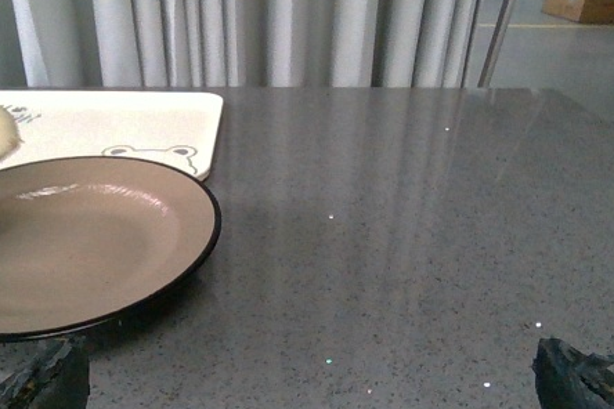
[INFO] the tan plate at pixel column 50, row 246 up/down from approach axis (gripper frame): 0.14 meters down
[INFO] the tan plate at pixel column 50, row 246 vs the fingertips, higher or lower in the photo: higher
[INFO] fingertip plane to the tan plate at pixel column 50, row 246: 0.26 meters
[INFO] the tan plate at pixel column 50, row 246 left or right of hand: left
